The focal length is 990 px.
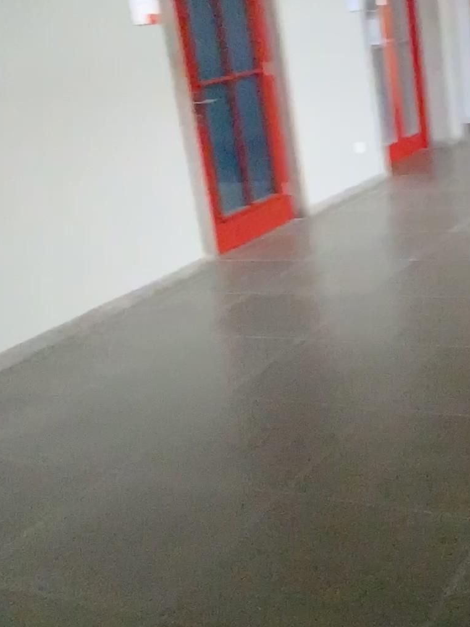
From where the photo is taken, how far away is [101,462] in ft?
11.7

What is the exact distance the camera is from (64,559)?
2926 millimetres

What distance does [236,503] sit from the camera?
3.07m

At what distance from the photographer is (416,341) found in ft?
13.9

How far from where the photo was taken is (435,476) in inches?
119

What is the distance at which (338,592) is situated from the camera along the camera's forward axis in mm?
2520

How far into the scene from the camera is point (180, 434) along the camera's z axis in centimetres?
368
